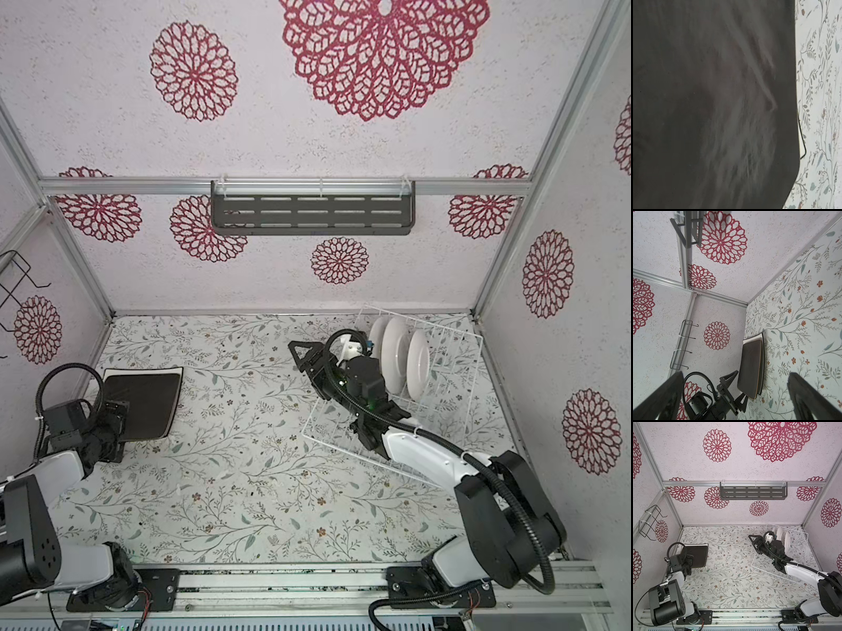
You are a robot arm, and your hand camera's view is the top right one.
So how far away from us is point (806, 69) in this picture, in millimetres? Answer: about 326 millimetres
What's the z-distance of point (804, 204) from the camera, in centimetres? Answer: about 41.3 centimetres
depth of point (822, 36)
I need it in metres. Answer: about 0.351 metres
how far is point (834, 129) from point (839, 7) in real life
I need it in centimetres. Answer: about 18.9 centimetres
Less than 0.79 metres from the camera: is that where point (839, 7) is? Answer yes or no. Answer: yes
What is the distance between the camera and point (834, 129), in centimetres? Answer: about 48.6 centimetres
